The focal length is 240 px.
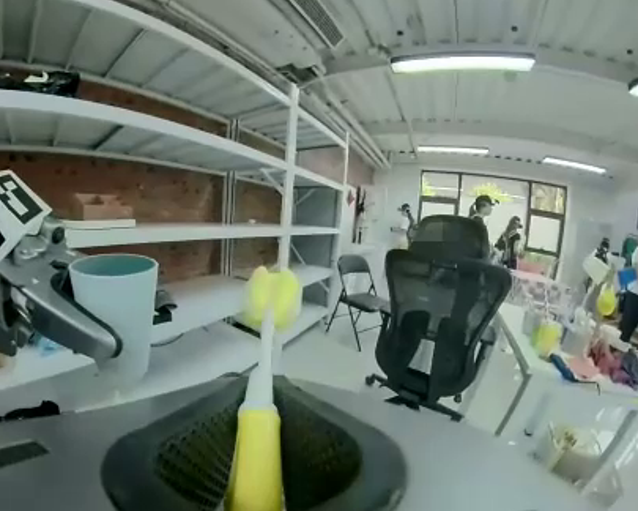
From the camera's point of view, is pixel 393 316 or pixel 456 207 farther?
pixel 456 207

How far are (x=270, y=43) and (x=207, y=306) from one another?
2058 mm

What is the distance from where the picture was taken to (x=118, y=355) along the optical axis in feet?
0.477

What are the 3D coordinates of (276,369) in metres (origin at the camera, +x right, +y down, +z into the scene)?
(-0.282, 0.828, 1.599)

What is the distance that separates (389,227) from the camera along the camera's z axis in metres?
5.328

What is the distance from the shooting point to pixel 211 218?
1.739 m

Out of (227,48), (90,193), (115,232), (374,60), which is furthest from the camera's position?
(374,60)

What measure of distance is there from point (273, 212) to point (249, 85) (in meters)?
1.383

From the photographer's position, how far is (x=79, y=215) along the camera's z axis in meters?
0.525

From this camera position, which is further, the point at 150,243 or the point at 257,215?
the point at 257,215

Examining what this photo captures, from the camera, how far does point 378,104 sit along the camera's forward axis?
3265 millimetres

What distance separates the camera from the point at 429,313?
3.475ft

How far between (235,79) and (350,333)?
2.300 m

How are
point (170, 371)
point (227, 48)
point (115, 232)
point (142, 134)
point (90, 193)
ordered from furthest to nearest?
point (227, 48) > point (170, 371) > point (90, 193) > point (142, 134) > point (115, 232)

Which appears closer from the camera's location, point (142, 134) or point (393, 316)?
point (142, 134)

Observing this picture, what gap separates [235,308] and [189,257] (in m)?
0.658

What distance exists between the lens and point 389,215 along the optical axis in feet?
17.595

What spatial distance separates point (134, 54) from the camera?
2.232 ft

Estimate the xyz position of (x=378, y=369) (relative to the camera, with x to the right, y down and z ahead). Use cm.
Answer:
(50.2, 89.8, 182.2)

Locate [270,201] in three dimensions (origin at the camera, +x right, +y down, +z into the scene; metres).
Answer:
(-0.484, -0.558, 2.354)

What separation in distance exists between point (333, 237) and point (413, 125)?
2776mm

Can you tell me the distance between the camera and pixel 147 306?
0.164 meters

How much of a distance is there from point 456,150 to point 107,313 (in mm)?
4856
